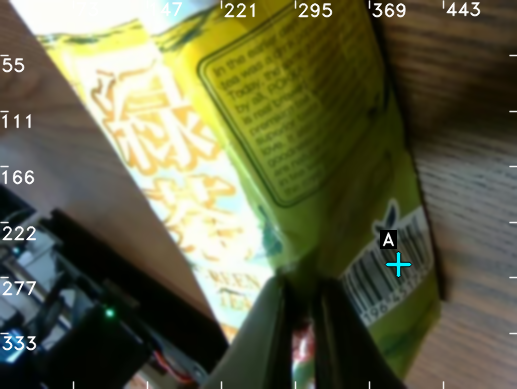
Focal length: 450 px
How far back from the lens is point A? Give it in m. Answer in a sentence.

From the lens, point A is about 0.108 m away.

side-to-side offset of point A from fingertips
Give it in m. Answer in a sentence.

The side-to-side move that centers the gripper on point A is 0.023 m to the right.

